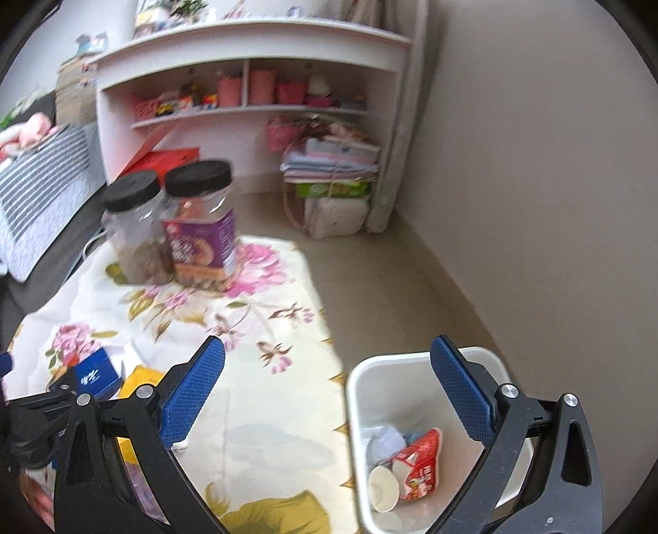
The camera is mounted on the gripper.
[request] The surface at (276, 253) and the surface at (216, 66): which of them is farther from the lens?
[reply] the surface at (216, 66)
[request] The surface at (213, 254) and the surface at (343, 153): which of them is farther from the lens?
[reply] the surface at (343, 153)
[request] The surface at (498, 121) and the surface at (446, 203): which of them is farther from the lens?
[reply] the surface at (446, 203)
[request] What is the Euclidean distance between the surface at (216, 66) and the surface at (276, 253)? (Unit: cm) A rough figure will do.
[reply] roughly 93cm
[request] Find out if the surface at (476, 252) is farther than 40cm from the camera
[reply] yes
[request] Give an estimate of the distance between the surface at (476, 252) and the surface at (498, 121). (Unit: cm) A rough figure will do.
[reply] roughly 35cm
